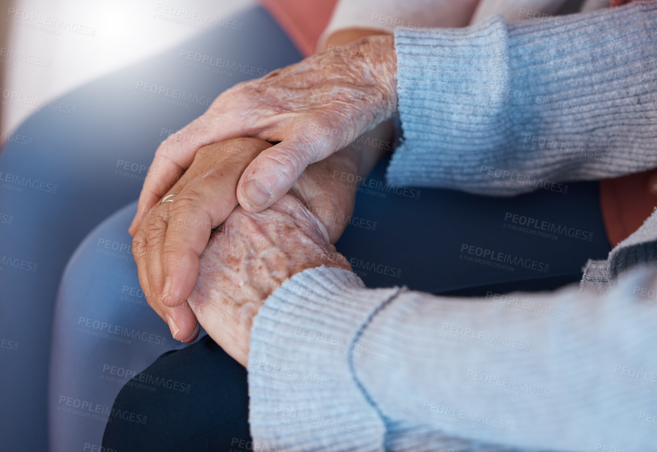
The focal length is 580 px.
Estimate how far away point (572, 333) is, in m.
0.213
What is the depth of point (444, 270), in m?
0.366
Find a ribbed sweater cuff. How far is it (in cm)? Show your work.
Location: (450, 102)
Opposite edges: (430, 185), (469, 26)
Span in pixels = sqrt((469 - 430)^2 + (185 - 26)^2) = 164 px
Actual span: about 9.8 cm
Distance = focal length * actual span / span in pixels = 580 * 9.8 / 164 = 34.7 cm
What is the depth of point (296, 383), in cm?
25.4
